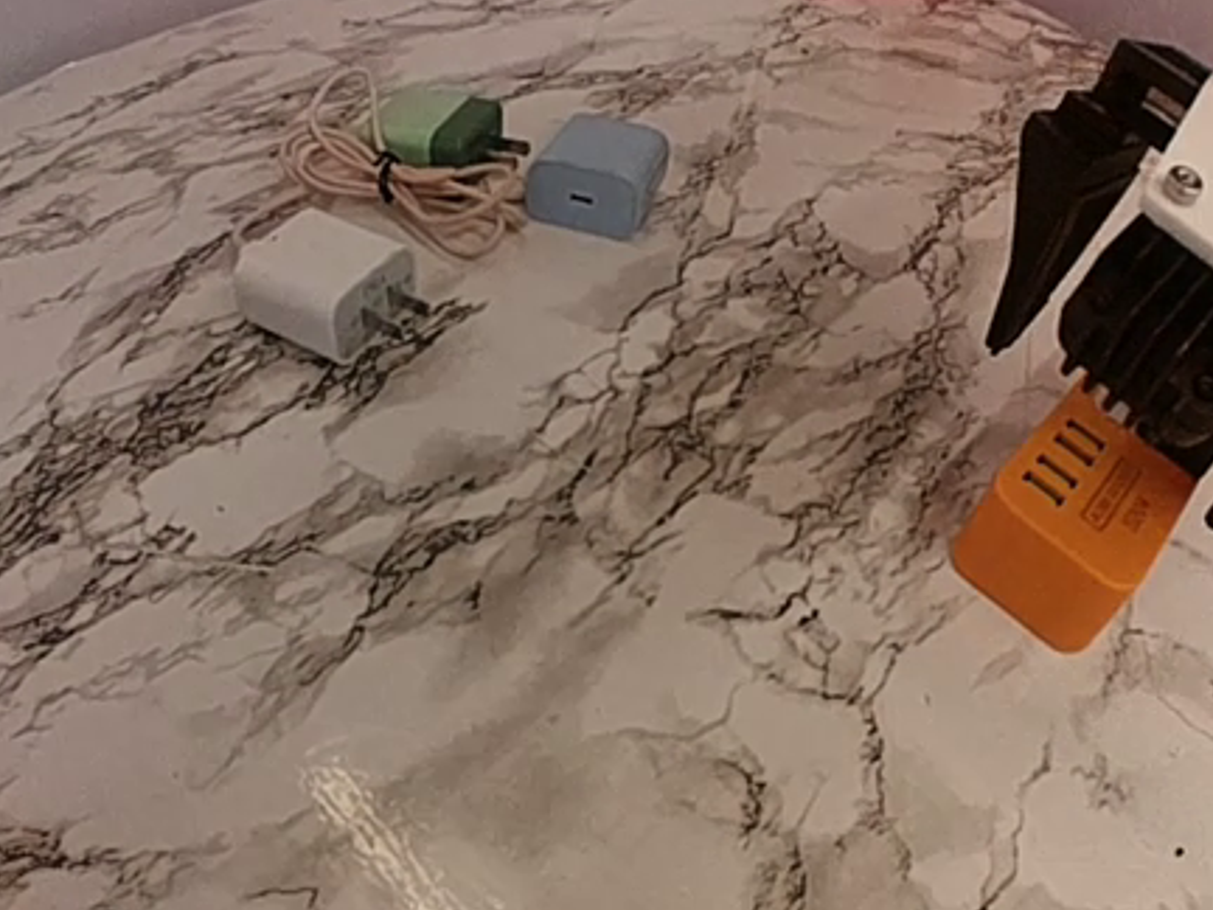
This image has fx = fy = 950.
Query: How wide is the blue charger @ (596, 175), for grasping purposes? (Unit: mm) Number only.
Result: 45
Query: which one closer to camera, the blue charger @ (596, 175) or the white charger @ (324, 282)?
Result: white charger
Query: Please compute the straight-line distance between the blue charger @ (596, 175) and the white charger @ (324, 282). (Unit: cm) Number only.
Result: 10.6
